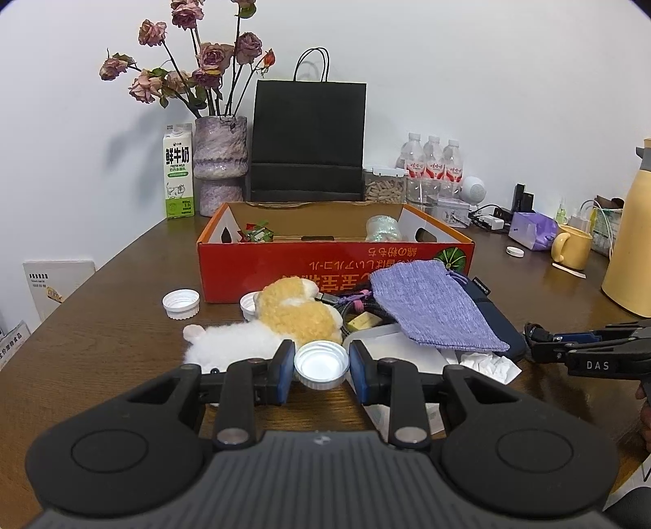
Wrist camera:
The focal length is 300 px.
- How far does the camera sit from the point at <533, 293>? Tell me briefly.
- Approximately 392 mm.
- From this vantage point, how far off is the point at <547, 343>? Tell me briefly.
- Around 224 mm.
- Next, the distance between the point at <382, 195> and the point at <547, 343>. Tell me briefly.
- approx 556 mm
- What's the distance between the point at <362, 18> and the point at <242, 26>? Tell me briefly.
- ~326 mm
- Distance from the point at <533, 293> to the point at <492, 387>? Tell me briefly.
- The distance is about 417 mm.
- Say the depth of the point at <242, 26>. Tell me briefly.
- About 593 mm from the camera.
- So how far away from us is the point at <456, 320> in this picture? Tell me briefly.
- The depth is 250 mm.
